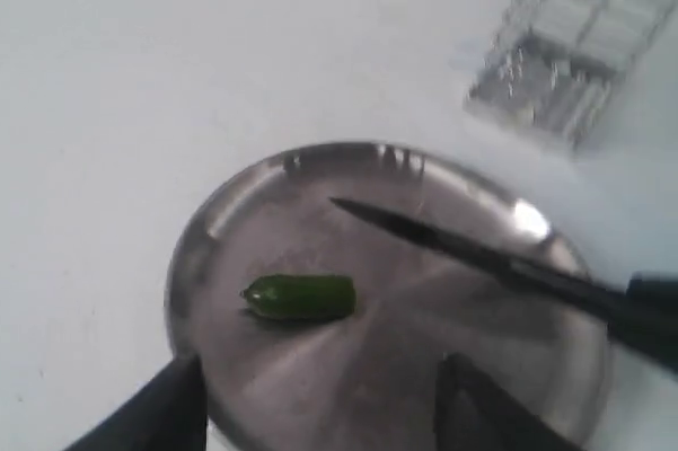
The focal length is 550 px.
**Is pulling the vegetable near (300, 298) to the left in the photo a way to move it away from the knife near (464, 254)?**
yes

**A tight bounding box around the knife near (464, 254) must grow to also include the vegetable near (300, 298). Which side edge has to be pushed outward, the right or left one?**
left

